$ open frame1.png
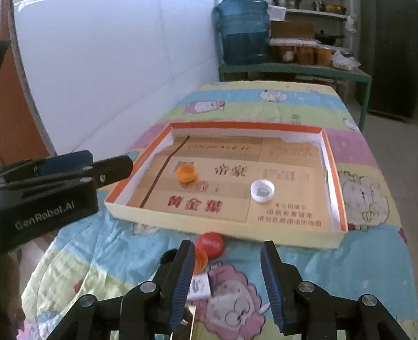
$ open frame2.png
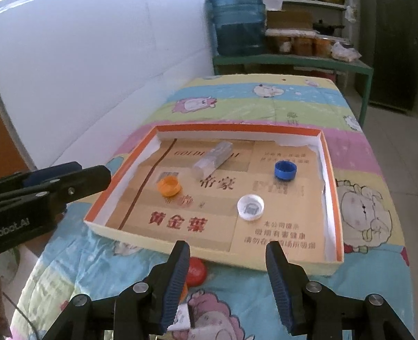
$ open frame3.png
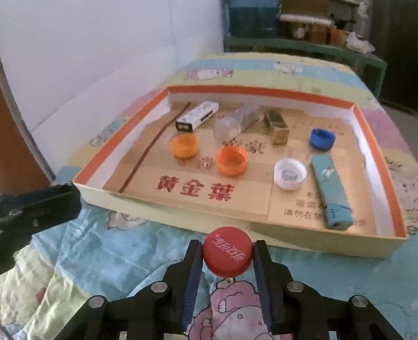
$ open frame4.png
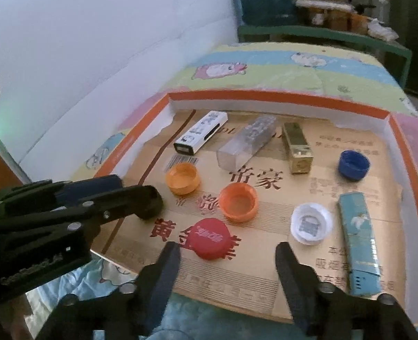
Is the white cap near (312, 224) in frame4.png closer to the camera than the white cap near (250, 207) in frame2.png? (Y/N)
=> Y
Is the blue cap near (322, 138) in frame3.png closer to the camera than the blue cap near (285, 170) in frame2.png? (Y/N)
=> Y
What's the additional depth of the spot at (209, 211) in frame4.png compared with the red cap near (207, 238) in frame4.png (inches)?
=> Approx. 1.1 inches
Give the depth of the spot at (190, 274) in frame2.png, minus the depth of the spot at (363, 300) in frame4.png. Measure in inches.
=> 5.2 inches
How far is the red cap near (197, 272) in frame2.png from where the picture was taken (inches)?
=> Approx. 7.4 inches
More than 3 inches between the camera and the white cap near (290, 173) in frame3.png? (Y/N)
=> Y
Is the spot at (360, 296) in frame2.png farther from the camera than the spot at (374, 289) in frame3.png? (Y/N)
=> Y
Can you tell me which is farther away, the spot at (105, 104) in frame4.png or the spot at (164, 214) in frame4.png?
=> The spot at (105, 104) in frame4.png
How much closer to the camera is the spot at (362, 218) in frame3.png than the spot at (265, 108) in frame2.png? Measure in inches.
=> 12.2 inches
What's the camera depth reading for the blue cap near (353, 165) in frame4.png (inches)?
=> Approx. 6.3 inches
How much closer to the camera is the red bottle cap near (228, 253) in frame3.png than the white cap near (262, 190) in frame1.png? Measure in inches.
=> 6.3 inches
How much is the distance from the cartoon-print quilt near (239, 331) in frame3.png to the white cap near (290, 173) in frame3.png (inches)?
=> Approx. 5.5 inches
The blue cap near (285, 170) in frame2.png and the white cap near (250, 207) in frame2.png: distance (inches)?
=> Approx. 3.3 inches
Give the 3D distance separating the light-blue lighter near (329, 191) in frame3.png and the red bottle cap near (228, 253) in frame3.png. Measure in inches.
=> Approx. 4.5 inches
